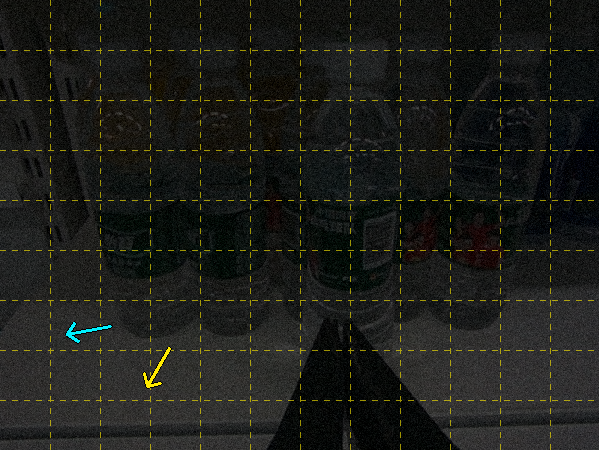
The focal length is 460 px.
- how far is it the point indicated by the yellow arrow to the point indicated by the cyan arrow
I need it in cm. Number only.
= 9.8
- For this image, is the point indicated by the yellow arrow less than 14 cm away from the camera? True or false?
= False.
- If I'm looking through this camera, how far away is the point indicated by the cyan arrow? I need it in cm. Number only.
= 36.8
